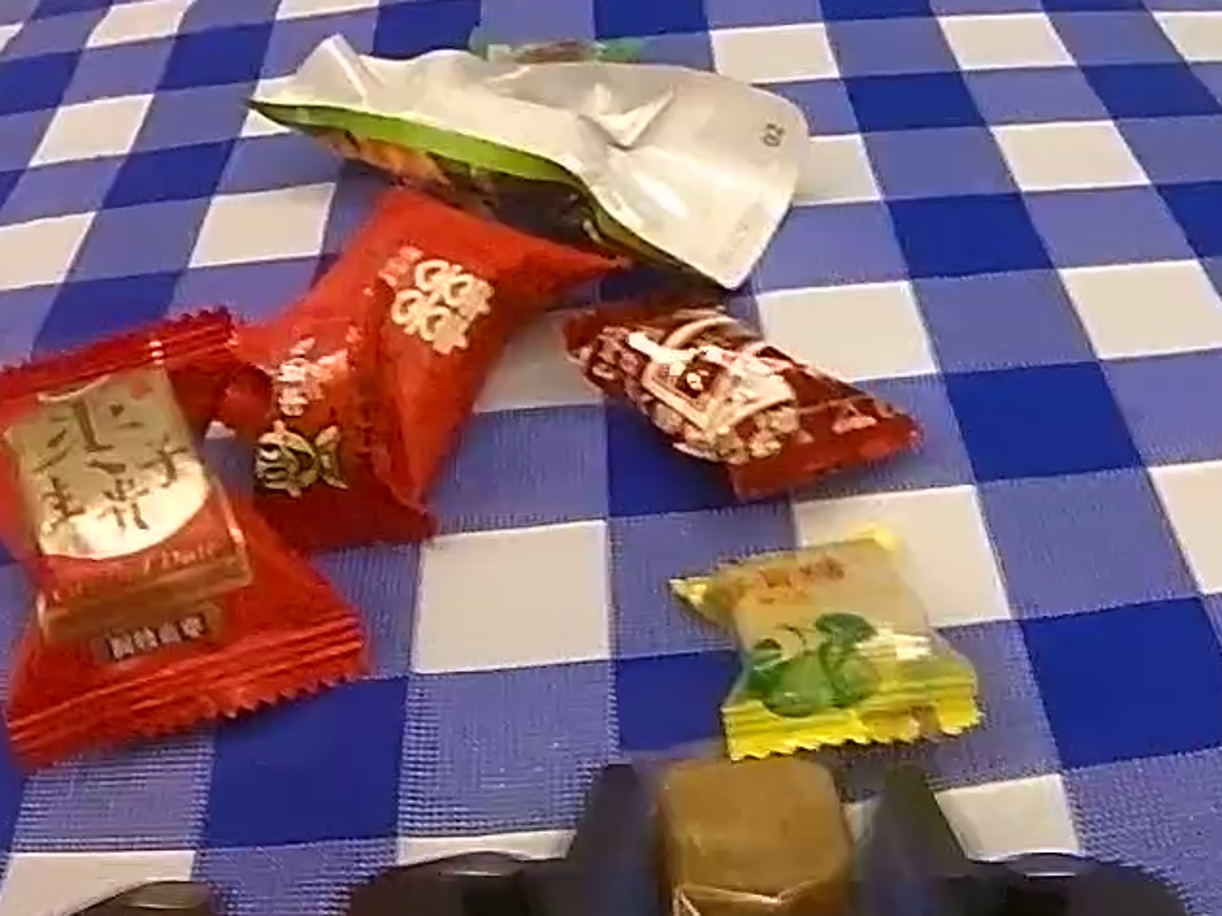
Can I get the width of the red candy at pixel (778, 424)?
0.021 metres or so.
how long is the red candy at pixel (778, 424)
I'd say 0.051 metres.
